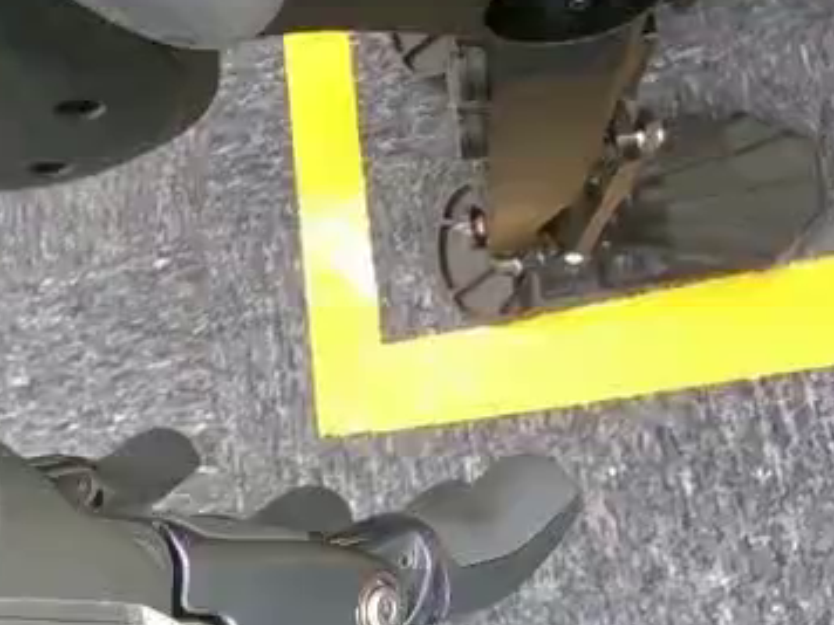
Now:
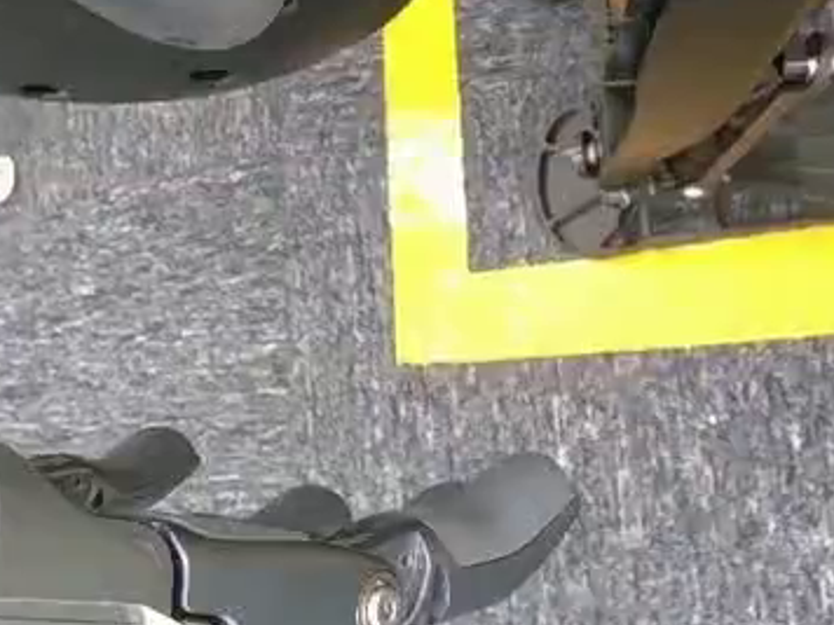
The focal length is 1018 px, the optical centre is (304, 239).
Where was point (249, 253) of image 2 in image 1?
[175, 337]
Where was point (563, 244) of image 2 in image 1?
[465, 312]
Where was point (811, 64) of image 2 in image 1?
[639, 137]
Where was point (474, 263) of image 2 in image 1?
[385, 335]
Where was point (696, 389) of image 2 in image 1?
[596, 443]
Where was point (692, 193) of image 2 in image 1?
[573, 258]
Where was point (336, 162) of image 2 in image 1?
[253, 245]
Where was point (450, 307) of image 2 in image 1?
[366, 379]
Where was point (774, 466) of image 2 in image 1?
[670, 513]
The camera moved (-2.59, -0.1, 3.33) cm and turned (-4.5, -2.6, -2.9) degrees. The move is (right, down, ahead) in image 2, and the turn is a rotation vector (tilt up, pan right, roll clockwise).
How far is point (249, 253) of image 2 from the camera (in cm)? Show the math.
In image 1: (175, 337)
Lens distortion: small
With the camera's turn undone = (175, 337) rotated by (4.5, 2.6, 2.9) degrees = (219, 251)
Parallax in x = 219 - 249 = -30 px
Pixels from centre = 219 - 304 = -85 px
Depth = (focal length * move right - pixels from centre * move ahead) / parallax = (1018 * (-2.59) - (-85) * 3.33) / (-30) = (-2636.62 - (-283.05)) / (-30) = -2353.57 / (-30) = 78.5 cm
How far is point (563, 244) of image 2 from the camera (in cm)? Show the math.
In image 1: (465, 312)
Lens distortion: small
With the camera's turn undone = (465, 312) rotated by (4.5, 2.6, 2.9) degrees = (510, 241)
Parallax in x = 510 - 563 = -53 px
Pixels from centre = 510 - 304 = 206 px
Depth = (focal length * move right - pixels from centre * move ahead) / parallax = (1018 * (-2.59) - 206 * 3.33) / (-53) = (-2636.62 - 685.98) / (-53) = -3322.6 / (-53) = 62.7 cm
